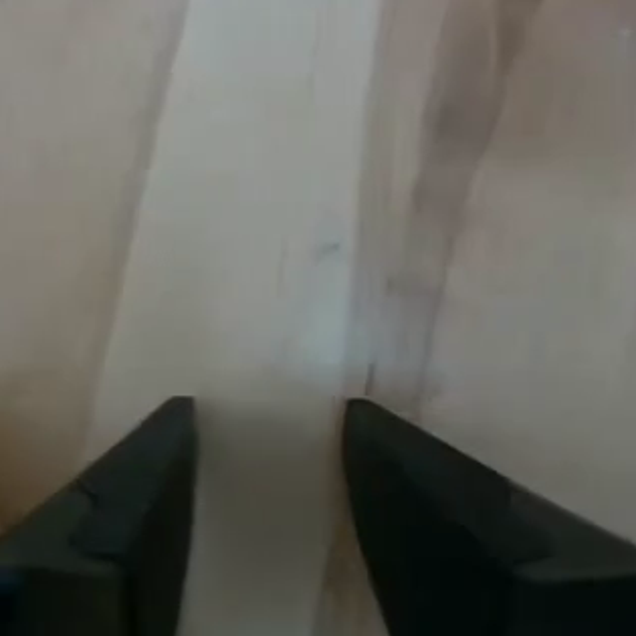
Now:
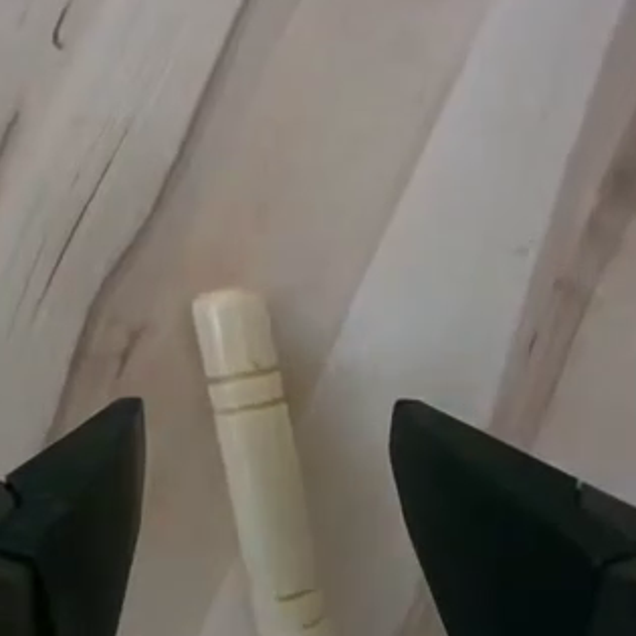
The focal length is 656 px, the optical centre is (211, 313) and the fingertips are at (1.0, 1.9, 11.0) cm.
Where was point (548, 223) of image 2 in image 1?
[357, 203]
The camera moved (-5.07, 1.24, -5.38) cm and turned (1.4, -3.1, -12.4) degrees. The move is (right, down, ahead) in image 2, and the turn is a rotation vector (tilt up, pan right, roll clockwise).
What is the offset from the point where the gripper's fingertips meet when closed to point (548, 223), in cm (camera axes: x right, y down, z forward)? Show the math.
Same point in image 1: (357, 203)
Lens distortion: small
With the camera's turn undone = (357, 203) rotated by (-1.4, 3.1, 12.4) degrees = (413, 256)
Disparity in x = 413 − 548 = -135 px
Pixels from centre = 413 − 211 = 202 px
Depth = (focal length × move right − pixels from centre × move ahead) ÷ disparity = (656 × (-5.07) − 202 × (-5.38)) ÷ (-135) = (-3325.92 − (-1086.76)) ÷ (-135) = -2239.16 ÷ (-135) = 16.6 cm
Right of the camera = (x − centre x) × depth ÷ focal length = (548 − 211) × 16.6 ÷ 656 = 8.5 cm
Down from the camera = (y − centre y) × depth ÷ focal length = (223 − 313) × 16.6 ÷ 656 = -2.3 cm
Offset = (right, down, depth) − fingertips = (8.5, -2.3, 16.6) − (1.0, 1.9, 11.0) = (7.5, -4.2, 5.6) cm
Between the fingers? no
